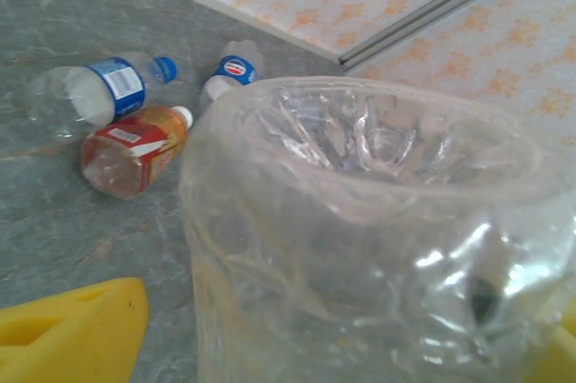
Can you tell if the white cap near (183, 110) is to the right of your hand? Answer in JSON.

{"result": false}

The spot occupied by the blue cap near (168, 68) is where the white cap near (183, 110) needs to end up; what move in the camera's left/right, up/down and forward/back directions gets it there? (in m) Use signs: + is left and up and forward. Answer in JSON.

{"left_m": 0.016, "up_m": 0.048, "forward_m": -0.004}

